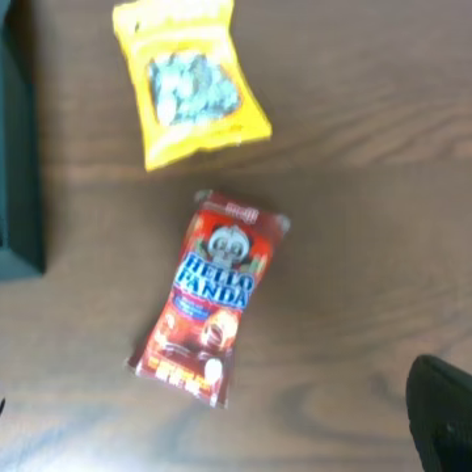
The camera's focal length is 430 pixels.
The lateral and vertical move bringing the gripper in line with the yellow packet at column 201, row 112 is 3 mm to the right and 15 mm up.
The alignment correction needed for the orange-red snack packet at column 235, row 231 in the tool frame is 28 mm to the right and 57 mm down.
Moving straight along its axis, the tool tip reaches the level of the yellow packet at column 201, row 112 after 304 mm.
